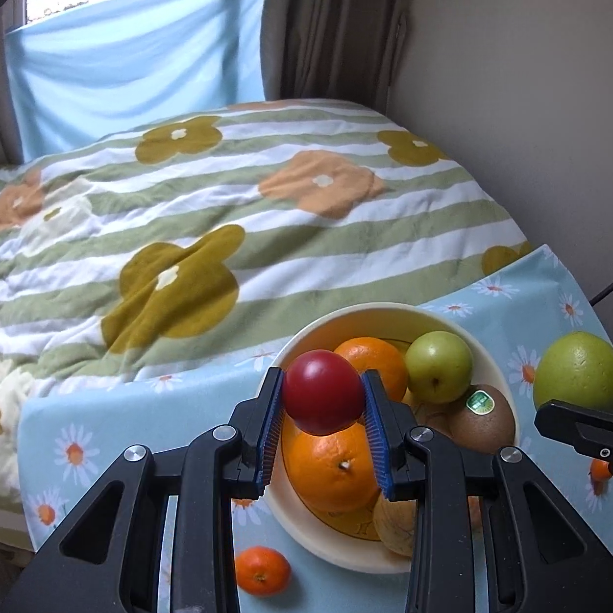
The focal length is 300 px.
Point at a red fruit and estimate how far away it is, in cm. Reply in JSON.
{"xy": [322, 391], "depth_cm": 10.1}
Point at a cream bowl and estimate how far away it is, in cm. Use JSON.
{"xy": [327, 541], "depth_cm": 14.2}
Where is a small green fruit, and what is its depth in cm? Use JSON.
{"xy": [438, 367], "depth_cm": 19.2}
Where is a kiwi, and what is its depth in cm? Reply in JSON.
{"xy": [483, 420], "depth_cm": 17.7}
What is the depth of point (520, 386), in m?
0.247
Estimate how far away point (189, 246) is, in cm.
52.4
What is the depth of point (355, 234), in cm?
59.2
